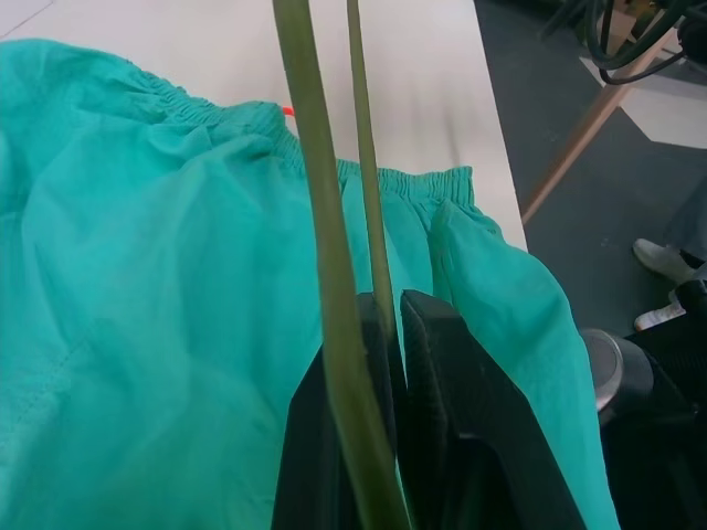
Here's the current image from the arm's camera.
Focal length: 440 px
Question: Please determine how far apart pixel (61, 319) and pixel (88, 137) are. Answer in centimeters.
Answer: 10.4 centimeters or so.

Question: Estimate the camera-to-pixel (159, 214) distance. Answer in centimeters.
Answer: Close to 19.2 centimeters.

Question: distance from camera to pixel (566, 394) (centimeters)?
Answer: I'd say 15.2 centimeters.

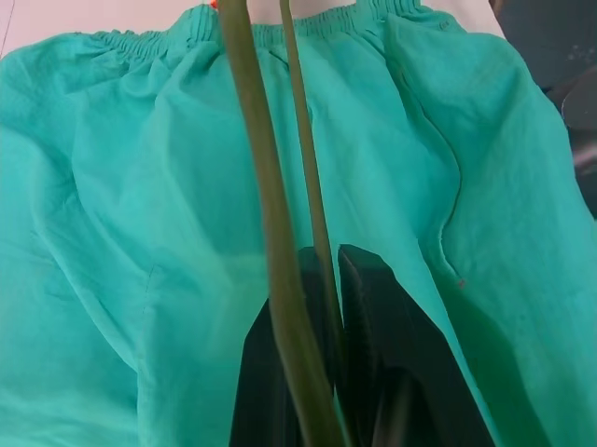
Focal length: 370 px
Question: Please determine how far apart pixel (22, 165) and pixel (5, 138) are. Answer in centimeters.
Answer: 2.2 centimeters or so.

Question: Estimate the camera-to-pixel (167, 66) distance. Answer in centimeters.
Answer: Close to 20.4 centimeters.

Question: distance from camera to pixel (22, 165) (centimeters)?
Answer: I'd say 19.7 centimeters.

